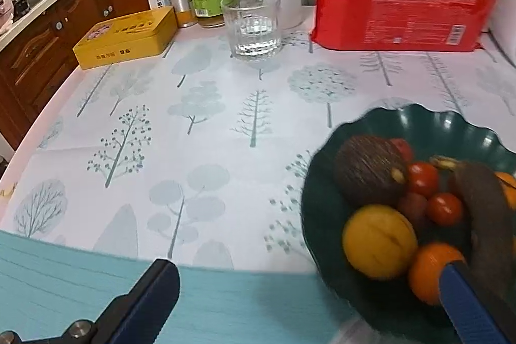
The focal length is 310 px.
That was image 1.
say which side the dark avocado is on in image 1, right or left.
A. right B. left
A. right
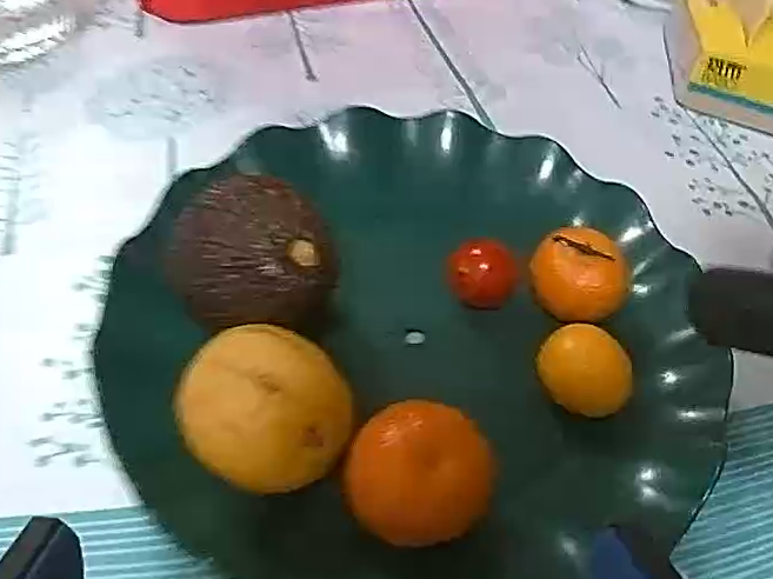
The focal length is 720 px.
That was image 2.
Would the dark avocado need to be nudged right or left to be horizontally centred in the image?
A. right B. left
A. right
